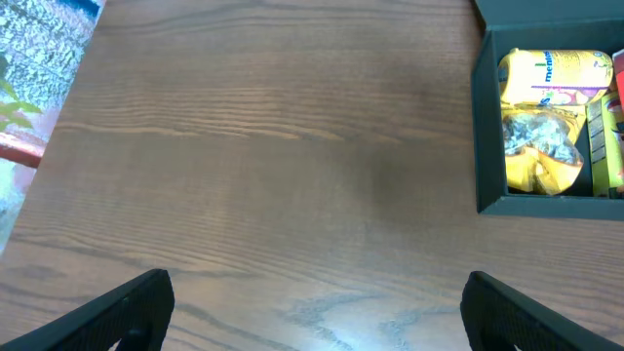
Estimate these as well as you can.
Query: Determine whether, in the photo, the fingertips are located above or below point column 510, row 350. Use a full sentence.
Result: In the photo, the fingertips are above point column 510, row 350.
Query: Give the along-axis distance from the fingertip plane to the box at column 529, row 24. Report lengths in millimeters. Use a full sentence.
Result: The forward distance from the fingertips along the gripper's axis to the box at column 529, row 24 is 283 millimeters.
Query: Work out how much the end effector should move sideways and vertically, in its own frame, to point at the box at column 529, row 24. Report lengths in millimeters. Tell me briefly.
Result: Move 219 millimeters to the right and 70 millimeters up.
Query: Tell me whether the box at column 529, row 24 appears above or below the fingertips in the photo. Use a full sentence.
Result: The box at column 529, row 24 appears above the fingertips in the photo.
